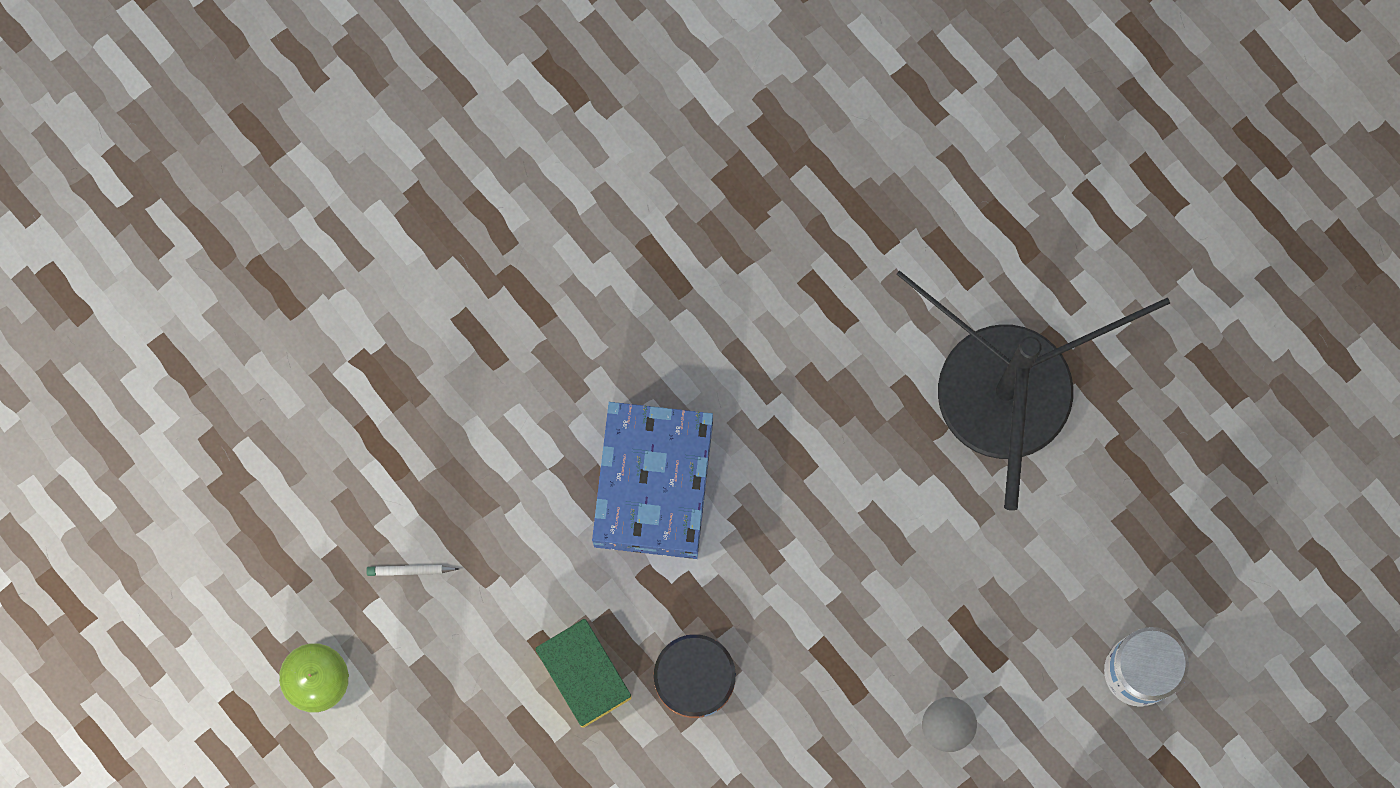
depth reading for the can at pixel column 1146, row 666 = 11.2 ft
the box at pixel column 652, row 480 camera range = 11.5 ft
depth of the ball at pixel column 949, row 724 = 11.4 ft
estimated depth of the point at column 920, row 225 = 11.8 ft
